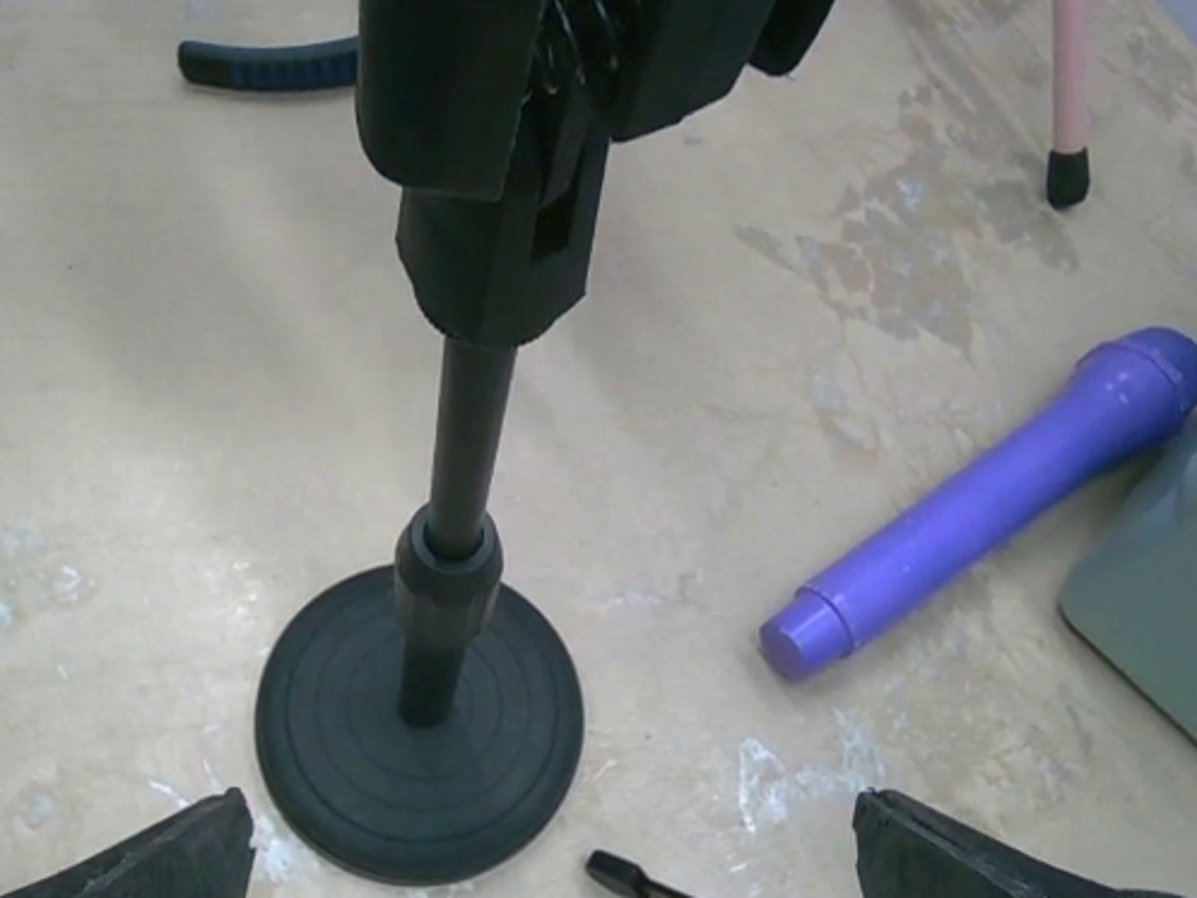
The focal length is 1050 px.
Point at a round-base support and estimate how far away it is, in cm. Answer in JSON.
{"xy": [417, 802], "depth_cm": 33.4}
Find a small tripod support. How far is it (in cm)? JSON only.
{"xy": [523, 66], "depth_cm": 8.9}
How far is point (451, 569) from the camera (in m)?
0.23
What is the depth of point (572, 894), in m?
0.34
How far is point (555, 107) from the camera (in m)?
0.10
